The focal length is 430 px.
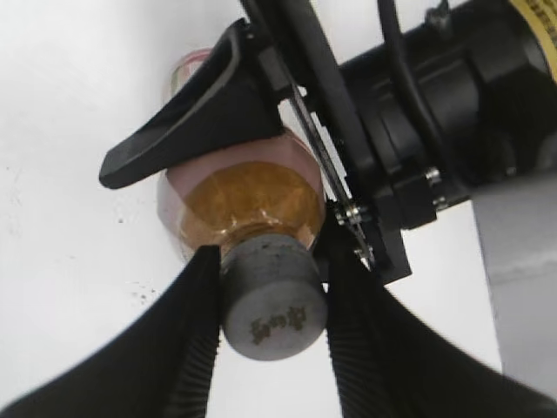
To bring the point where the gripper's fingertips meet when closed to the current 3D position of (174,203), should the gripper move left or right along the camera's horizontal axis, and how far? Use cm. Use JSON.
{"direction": "left", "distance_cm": 3.4}

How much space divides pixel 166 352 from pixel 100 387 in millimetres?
12

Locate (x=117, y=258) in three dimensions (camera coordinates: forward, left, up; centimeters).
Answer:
(33.8, 12.9, -5.2)

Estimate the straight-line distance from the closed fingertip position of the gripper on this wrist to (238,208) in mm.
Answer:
25

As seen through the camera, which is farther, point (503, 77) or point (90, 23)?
point (90, 23)

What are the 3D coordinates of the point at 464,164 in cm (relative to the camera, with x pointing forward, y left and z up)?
(12.8, -5.5, 0.8)

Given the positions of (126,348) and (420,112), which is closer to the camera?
(126,348)

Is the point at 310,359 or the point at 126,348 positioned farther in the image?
the point at 310,359

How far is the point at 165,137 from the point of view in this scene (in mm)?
136

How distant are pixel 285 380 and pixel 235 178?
37.0 cm

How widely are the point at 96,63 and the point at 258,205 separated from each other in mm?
199

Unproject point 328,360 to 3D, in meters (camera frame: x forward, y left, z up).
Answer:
(0.446, -0.050, -0.175)

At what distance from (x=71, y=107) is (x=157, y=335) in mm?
247

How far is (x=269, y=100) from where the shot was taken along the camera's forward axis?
13.2cm

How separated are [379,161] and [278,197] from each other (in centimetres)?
3.3

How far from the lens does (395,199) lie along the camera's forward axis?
0.13 metres

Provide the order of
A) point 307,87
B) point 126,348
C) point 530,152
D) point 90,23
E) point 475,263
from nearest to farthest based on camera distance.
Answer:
point 126,348 → point 530,152 → point 307,87 → point 90,23 → point 475,263

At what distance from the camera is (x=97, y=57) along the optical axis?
0.27 metres

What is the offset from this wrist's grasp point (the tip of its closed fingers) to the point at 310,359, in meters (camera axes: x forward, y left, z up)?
(0.318, -0.031, -0.145)

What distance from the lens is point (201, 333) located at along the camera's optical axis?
0.306ft

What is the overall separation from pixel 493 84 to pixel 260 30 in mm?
70

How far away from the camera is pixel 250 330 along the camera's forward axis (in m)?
0.11

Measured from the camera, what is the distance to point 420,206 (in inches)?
5.10

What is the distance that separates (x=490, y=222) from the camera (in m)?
0.09

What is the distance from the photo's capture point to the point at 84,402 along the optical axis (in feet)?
0.19

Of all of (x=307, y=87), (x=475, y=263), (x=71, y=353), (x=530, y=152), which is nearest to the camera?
(x=530, y=152)

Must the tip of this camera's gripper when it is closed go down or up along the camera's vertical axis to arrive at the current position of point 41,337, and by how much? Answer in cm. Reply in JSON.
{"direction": "down", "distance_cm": 9.4}
